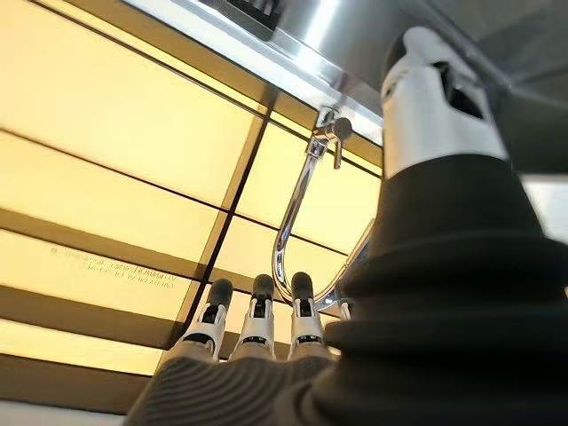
Say the depth of pixel 297,243. Reply in plain English.
Pixel 297,243 is at a depth of 648 millimeters.
Tell me the distance from the camera to pixel 264,257. Reply in plain English.
Pixel 264,257 sits 621 millimeters from the camera.
Distance from camera to pixel 266,143: does it exceed 1000 millimeters?
No
